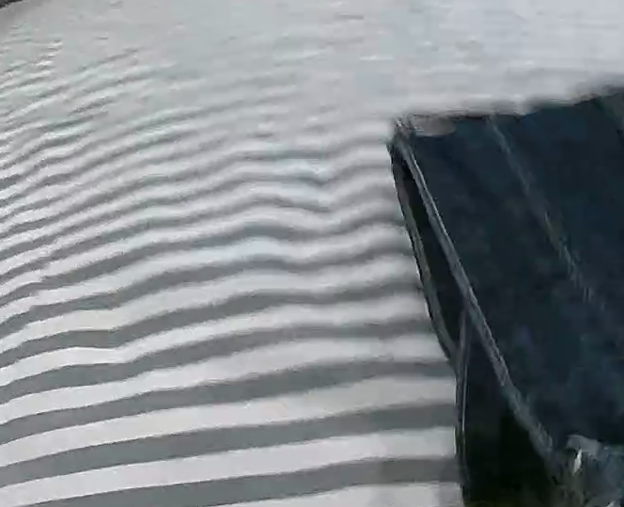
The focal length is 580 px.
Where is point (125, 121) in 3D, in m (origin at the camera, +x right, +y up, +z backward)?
(-0.118, 0.087, -0.347)

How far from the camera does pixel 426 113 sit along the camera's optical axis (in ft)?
0.960

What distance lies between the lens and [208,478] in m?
0.181

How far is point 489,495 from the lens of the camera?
0.153 meters

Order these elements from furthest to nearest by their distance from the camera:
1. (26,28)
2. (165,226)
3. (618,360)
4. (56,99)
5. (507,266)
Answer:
(26,28)
(56,99)
(165,226)
(507,266)
(618,360)

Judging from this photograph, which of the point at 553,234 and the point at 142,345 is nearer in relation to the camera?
the point at 553,234

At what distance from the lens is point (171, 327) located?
0.228 m

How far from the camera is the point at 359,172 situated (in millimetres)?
267

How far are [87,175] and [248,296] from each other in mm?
152

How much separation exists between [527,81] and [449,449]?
0.726 ft

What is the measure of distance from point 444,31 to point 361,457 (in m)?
0.285

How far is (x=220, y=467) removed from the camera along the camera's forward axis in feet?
0.600

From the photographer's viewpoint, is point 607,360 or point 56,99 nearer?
point 607,360

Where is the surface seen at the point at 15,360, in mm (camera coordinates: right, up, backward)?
(-137, -38, -238)

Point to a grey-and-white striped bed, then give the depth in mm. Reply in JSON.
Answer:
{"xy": [79, 396], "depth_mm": 216}

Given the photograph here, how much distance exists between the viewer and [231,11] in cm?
43.6

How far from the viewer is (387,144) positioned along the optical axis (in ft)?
0.904

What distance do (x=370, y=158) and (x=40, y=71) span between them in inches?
13.73
